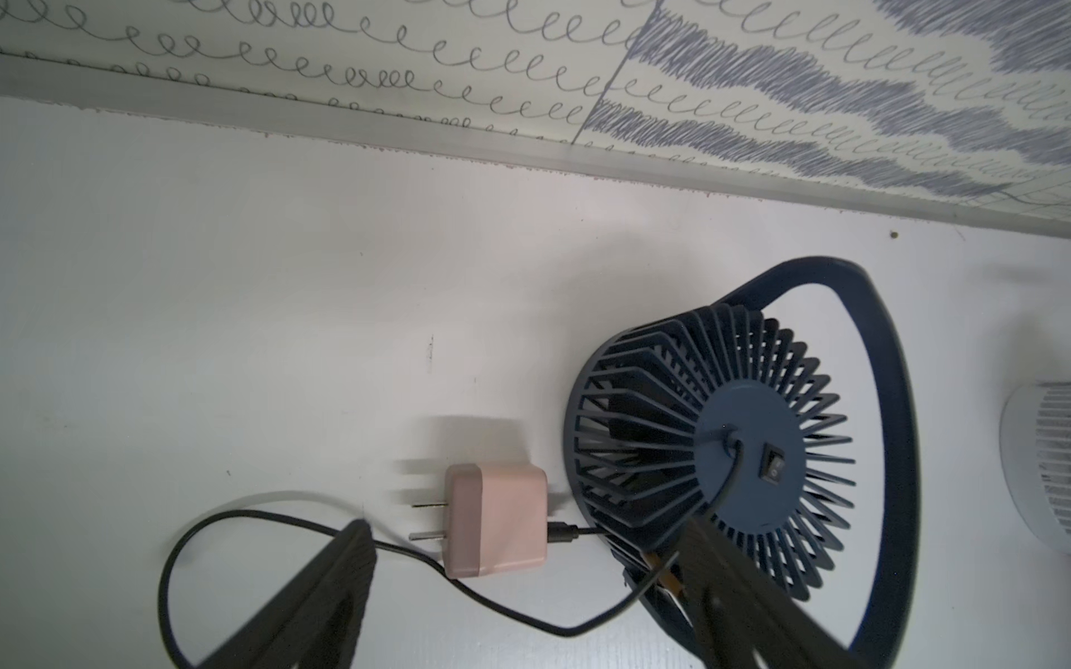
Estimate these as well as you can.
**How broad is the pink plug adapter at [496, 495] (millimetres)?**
roughly 45 mm

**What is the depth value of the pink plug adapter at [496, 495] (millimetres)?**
The depth is 163 mm.

